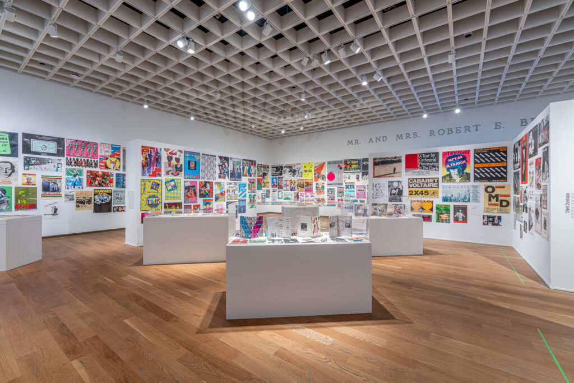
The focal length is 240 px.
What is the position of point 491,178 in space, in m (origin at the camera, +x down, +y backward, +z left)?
(-0.35, -6.36, -5.39)

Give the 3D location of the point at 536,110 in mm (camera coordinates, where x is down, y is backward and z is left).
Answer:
(-2583, -7672, -7936)

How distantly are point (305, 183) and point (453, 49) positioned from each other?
8544 mm

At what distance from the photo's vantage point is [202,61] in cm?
583

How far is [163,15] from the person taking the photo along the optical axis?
4270 millimetres

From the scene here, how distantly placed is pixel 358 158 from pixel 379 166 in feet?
11.2

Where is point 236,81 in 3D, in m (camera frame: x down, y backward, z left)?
(-3.02, -6.64, 1.39)

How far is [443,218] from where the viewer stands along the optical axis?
272 inches

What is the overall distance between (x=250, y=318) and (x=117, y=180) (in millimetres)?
7759

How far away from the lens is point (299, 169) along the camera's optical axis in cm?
1298

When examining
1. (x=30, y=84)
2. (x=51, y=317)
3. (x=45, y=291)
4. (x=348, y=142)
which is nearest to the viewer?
(x=51, y=317)

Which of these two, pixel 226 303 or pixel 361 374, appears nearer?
pixel 361 374

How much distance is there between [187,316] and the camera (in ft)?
8.77

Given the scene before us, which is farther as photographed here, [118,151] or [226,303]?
[118,151]

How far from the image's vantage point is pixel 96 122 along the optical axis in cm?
761

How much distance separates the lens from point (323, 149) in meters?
12.2

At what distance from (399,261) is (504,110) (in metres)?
7.27

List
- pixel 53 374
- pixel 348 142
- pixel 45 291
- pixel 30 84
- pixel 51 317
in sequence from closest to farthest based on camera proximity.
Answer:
pixel 53 374
pixel 51 317
pixel 45 291
pixel 30 84
pixel 348 142

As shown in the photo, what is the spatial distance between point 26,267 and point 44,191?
130 inches

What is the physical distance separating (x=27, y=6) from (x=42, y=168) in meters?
4.27

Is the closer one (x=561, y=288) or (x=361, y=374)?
(x=361, y=374)

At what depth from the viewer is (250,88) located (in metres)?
7.05

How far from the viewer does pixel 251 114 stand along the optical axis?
952 centimetres
